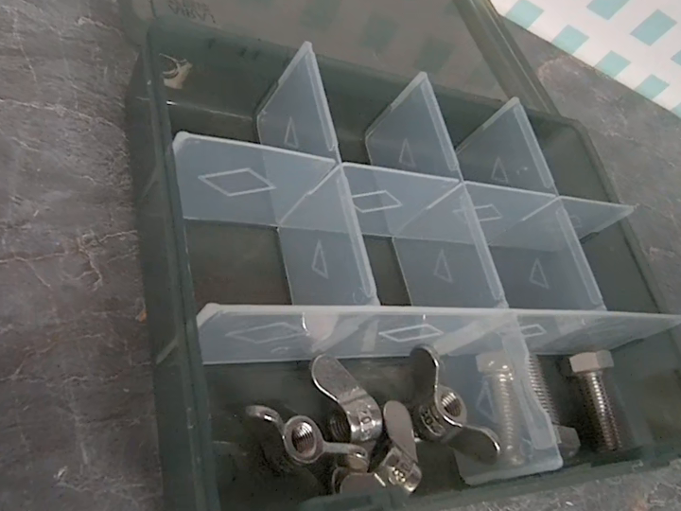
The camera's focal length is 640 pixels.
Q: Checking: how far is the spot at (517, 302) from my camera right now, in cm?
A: 37.4
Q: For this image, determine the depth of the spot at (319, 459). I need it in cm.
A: 25.7
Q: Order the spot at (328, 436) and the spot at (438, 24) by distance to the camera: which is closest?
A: spot at (328, 436)
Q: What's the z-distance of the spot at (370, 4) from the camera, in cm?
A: 44.4
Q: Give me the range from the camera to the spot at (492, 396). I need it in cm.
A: 29.4
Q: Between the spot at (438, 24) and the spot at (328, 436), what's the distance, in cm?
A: 32.5
